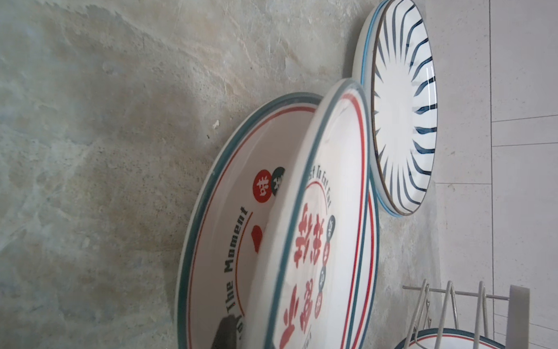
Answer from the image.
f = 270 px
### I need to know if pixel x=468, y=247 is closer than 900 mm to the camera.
Yes

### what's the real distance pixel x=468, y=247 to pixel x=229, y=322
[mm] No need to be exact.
607

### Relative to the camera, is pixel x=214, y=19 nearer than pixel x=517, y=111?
Yes

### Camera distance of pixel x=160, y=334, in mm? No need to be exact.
117

